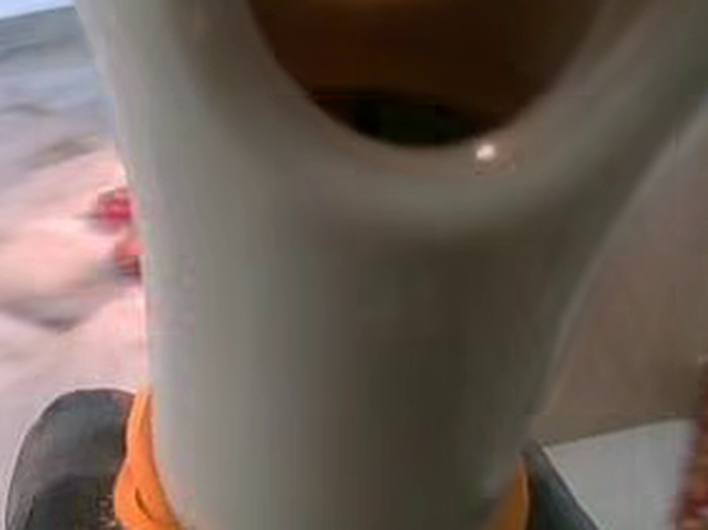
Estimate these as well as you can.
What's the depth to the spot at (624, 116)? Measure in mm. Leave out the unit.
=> 68
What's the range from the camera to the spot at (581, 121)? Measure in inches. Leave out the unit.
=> 3
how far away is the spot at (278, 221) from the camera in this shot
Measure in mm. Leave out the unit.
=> 64
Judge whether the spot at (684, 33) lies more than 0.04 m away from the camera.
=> yes
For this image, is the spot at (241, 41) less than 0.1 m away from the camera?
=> yes
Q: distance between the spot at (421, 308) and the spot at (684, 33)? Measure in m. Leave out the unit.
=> 0.02
